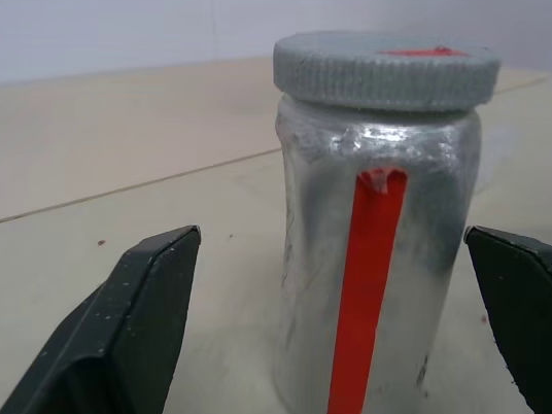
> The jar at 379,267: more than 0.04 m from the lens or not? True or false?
True
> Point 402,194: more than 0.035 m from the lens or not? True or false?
True
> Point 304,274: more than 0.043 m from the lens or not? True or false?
True
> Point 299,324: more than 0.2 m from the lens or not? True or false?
False
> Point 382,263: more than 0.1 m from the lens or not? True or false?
False
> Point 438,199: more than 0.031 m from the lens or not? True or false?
True
